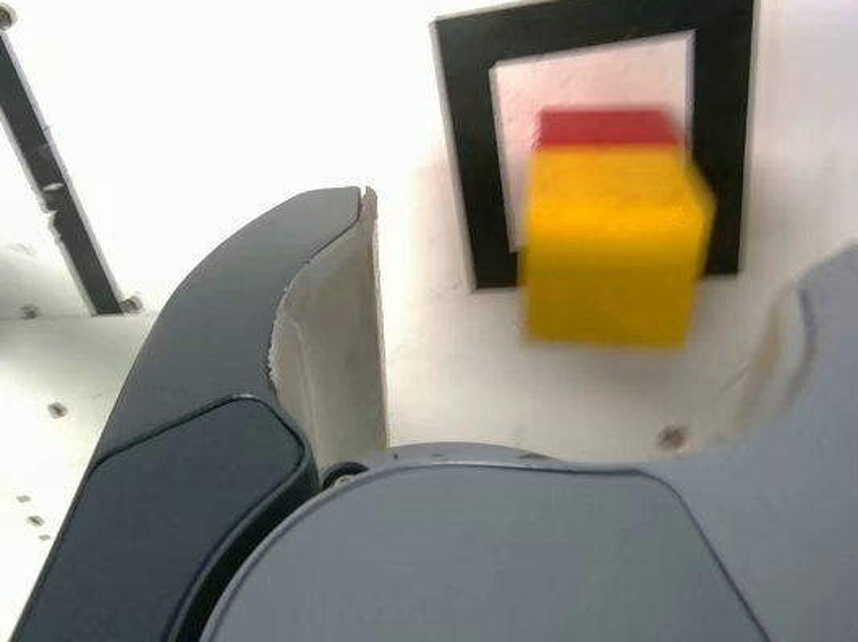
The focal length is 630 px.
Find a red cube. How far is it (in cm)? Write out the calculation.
Pixel: (606, 128)
Edges: (537, 128), (675, 125)
Size in pixels = sqrt((675 - 537)^2 + (128 - 125)^2) = 138 px
Real size ≈ 4.1 cm
Depth = focal length * real size / size in pixels = 630 * 4.1 / 138 = 18.7 cm
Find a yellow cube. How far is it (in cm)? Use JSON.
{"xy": [615, 246], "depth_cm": 14.4}
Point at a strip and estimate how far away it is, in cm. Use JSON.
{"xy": [36, 157], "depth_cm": 27.7}
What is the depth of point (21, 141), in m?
0.275
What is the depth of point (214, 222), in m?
0.271
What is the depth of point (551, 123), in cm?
20.4
